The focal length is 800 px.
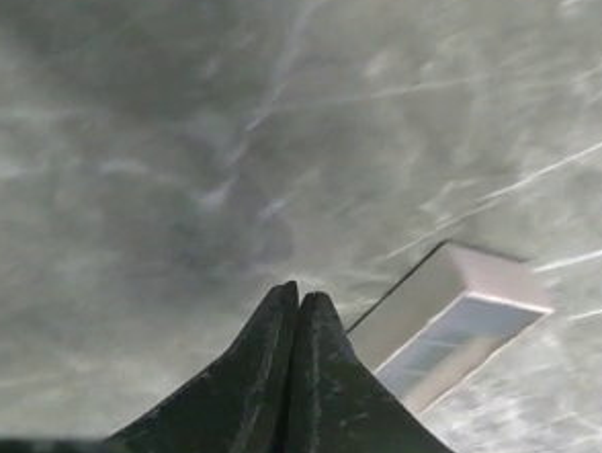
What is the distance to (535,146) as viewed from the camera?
0.514 feet

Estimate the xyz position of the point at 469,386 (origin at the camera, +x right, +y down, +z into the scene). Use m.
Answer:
(0.050, 0.047, 0.238)

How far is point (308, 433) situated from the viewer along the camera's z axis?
0.263 ft

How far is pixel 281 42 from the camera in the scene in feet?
0.40

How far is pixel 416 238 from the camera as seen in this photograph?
0.560 ft

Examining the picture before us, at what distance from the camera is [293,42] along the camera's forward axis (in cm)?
12.1

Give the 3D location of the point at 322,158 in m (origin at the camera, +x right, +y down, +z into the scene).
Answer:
(0.004, -0.012, 0.143)

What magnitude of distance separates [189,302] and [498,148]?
7.0 cm

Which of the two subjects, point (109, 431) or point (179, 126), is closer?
point (179, 126)

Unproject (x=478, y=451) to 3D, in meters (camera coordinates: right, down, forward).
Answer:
(0.063, 0.080, 0.285)

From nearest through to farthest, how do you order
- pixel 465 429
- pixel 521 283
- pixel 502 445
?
1. pixel 521 283
2. pixel 465 429
3. pixel 502 445

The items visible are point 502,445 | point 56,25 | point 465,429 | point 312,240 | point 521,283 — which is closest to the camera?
point 56,25

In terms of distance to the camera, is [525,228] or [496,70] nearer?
[496,70]

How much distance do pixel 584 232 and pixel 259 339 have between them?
106 mm

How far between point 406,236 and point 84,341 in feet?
0.23

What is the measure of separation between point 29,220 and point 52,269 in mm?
14

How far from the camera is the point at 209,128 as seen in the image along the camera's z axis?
5.14 inches

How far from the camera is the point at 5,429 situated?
187 mm

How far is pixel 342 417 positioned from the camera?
8.5cm

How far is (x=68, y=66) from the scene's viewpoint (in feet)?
0.38

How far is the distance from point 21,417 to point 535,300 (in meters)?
0.12

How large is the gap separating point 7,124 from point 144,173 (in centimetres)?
2.4
